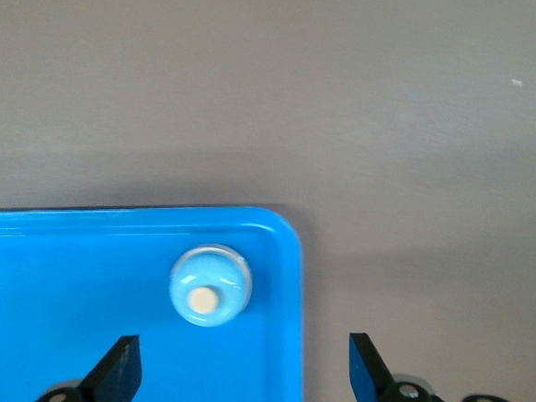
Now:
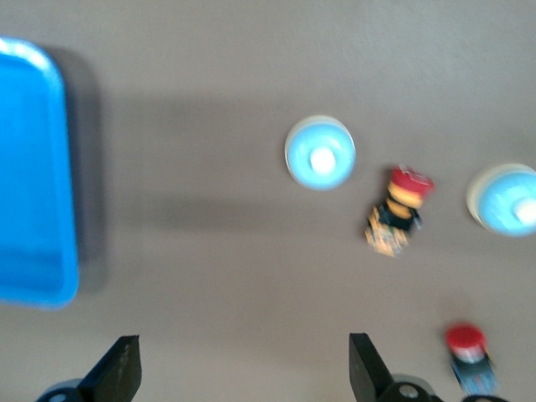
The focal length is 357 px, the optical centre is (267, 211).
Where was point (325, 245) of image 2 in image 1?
out of view
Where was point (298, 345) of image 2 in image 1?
out of view
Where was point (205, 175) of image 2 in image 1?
[442, 320]
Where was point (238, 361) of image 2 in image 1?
out of view
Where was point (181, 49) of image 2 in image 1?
[413, 188]
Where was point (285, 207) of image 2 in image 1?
out of view
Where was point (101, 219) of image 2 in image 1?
[314, 390]
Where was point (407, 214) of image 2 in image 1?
out of view
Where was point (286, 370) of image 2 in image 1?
out of view
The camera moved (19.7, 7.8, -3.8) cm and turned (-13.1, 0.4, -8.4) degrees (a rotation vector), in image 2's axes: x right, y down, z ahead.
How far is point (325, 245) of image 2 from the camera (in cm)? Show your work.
Same point in image 1: out of view, so can't triangulate
Depth ≈ 37.1 cm
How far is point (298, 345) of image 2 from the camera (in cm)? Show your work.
Same point in image 1: out of view, so can't triangulate
Depth ≈ 41.8 cm
